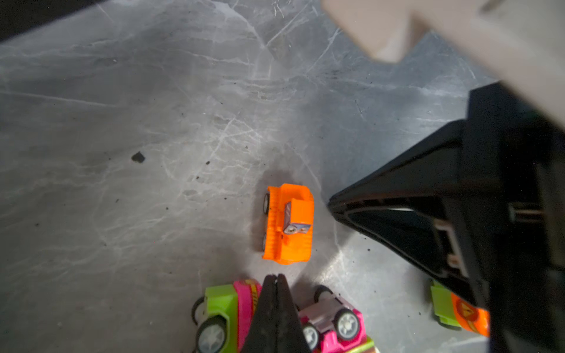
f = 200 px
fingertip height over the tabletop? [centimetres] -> 3.4
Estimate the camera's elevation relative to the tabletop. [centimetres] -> 13.4
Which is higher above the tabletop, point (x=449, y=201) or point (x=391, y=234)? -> point (x=449, y=201)
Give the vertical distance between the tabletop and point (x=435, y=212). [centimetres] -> 7.5
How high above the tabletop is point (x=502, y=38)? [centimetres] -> 11.2
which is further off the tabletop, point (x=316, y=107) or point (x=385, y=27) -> point (x=385, y=27)
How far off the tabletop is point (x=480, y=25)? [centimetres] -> 11.1
